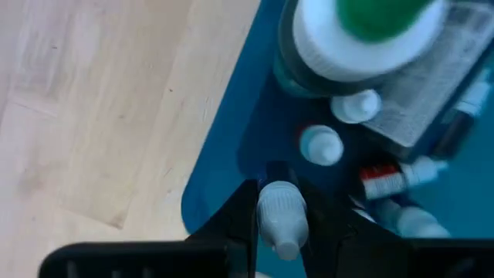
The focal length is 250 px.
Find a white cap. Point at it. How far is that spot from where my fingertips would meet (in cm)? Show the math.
Where the fingertips would meet: pixel (272, 185), depth: about 11.0 cm
White cap: pixel (283, 226), depth: about 7.1 cm
Forward = object depth - fingertip depth = 7.1 - 11.0 = -3.9 cm
Right of the fingertips: about 0.0 cm
Down from the fingertips: about 0.5 cm
Distance = sqrt(forward^2 + right^2 + down^2) = sqrt((-3.9)^2 + 0.0^2 + 0.5^2) = 3.9 cm
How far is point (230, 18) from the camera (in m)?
0.153
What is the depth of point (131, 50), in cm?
15.9
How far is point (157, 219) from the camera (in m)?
0.181
